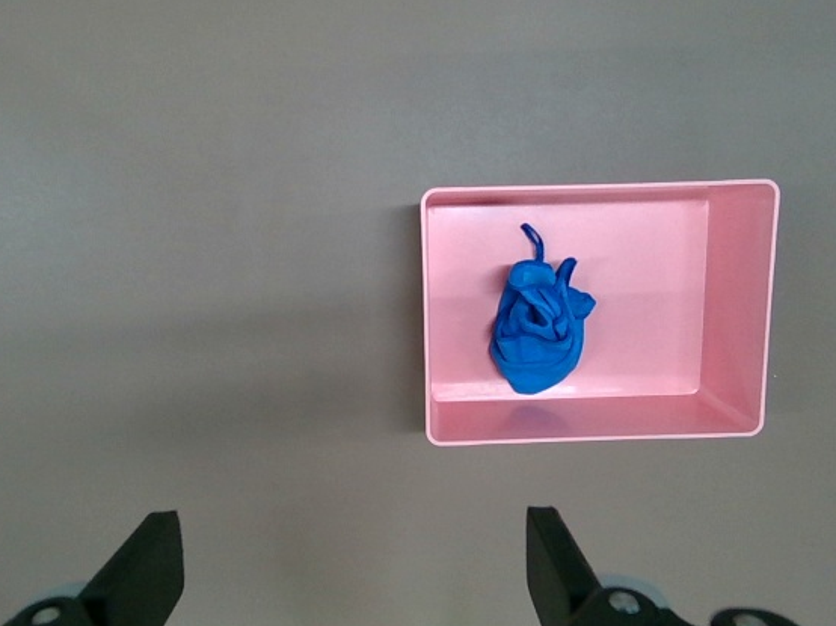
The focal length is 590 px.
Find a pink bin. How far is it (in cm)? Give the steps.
Pixel: (676, 258)
Edges: (424, 317), (770, 308)
Span in pixels = √((770 - 424)² + (317 - 308)²) = 346 px
Physical span ≈ 33.4 cm
Depth = focal length · physical span / span in pixels = 590 · 33.4 / 346 = 57.0 cm
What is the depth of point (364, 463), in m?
0.666
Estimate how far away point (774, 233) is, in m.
0.526
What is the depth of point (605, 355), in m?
0.645
